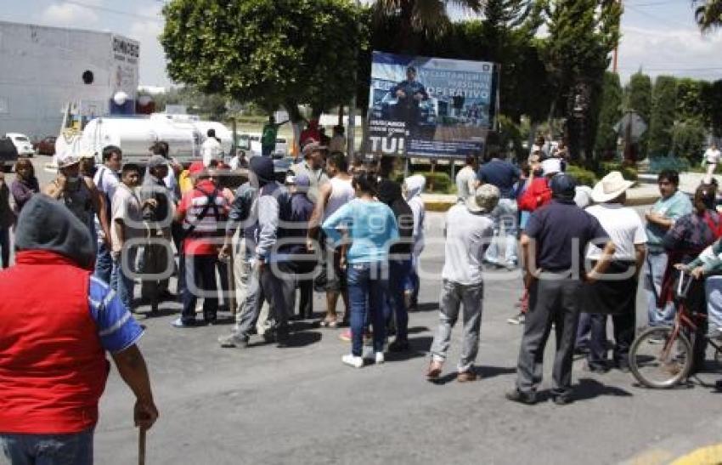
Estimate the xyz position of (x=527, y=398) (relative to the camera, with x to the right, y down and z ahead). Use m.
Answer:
(1.29, 1.29, 6.41)

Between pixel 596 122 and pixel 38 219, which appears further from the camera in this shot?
pixel 596 122

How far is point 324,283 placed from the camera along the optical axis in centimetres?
934

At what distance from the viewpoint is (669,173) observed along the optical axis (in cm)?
775

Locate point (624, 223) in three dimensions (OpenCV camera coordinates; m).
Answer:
(2.23, -0.07, 6.96)

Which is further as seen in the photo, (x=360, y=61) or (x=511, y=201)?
(x=360, y=61)

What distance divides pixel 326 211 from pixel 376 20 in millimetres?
15031

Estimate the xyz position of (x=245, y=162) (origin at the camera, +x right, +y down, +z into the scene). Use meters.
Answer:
(-2.09, -1.27, 14.97)

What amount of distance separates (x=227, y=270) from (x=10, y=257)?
4.31 meters

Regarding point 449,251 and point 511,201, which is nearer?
point 449,251

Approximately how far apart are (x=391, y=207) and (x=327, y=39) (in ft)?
44.9

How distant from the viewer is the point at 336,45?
21.0 meters

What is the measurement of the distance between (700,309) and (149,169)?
5931 mm

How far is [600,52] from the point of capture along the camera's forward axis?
85.6 ft

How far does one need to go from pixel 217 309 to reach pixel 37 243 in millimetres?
6125

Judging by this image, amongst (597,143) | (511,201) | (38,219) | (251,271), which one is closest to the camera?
(38,219)

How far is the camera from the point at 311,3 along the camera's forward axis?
803 inches

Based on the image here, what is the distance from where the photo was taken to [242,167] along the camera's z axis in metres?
14.3

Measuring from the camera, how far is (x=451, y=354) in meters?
7.82

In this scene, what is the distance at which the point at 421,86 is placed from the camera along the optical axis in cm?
2102

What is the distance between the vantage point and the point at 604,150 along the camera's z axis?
1444 inches

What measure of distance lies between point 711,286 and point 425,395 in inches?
97.2

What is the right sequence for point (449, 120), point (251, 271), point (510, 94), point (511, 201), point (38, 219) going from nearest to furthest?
1. point (38, 219)
2. point (251, 271)
3. point (511, 201)
4. point (449, 120)
5. point (510, 94)
